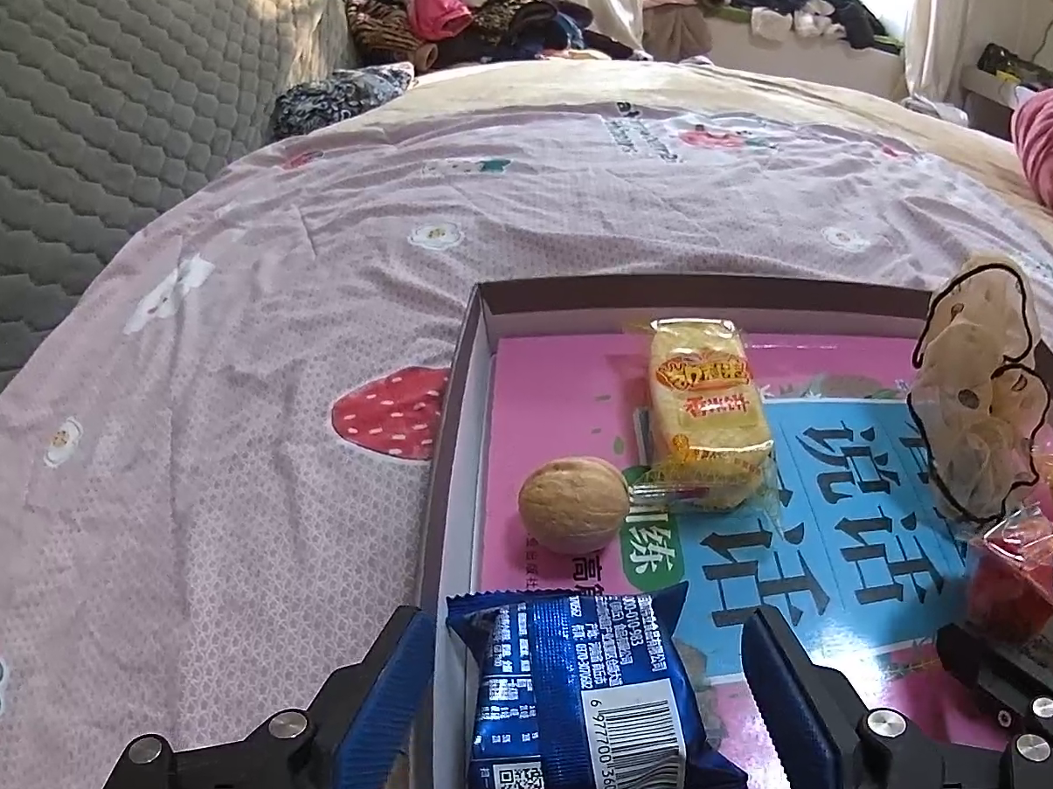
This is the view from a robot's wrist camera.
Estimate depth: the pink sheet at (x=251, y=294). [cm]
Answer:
28.1cm
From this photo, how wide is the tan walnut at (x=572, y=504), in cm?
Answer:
3.4cm
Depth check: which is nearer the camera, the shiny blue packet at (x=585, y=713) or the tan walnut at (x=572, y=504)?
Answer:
The shiny blue packet
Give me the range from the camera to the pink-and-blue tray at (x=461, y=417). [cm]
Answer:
18.5cm
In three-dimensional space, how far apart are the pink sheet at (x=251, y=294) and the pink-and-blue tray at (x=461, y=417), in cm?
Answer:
21.8cm
